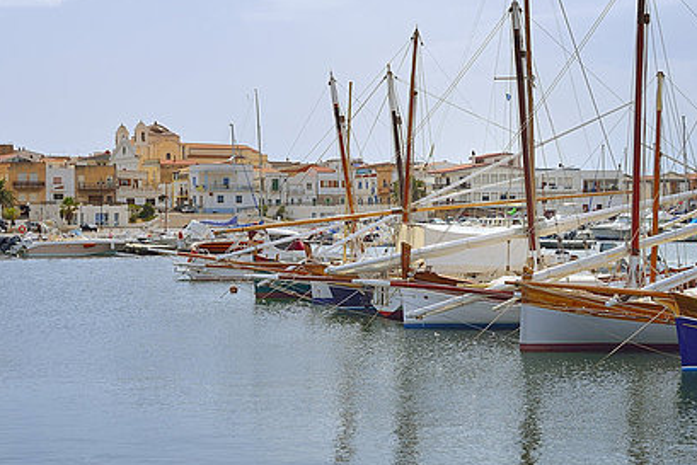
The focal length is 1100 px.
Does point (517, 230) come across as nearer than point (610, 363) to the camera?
No

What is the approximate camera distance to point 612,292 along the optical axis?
2970 cm

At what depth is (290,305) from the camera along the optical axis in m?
49.1

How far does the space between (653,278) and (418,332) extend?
7919 millimetres

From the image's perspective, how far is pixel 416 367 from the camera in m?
30.7

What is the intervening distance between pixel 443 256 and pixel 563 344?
33.3 feet

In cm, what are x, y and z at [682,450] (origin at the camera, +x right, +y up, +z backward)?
(633, -414, -2112)

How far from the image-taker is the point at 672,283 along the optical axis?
93.4 ft

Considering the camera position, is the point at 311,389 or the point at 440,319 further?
the point at 440,319

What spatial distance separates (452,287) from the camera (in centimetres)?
3702

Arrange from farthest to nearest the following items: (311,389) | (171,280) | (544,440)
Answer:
(171,280), (311,389), (544,440)

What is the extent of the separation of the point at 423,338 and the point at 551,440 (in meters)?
14.6

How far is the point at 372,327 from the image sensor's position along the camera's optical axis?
40.1 metres

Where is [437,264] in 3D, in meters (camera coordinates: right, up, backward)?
(3.52, -1.29, -43.86)

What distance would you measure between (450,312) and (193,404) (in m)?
14.4

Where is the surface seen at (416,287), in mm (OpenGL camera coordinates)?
(2310, -1851, -37451)

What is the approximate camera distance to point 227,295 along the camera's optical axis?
5525 cm

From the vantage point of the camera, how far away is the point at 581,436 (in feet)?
72.6

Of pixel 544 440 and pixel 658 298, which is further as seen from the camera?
pixel 658 298

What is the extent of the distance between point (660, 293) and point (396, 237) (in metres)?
18.6

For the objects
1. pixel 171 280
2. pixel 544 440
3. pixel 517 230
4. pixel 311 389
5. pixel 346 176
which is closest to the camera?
pixel 544 440

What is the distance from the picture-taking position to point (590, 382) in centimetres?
2785

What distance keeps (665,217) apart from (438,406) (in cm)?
5113
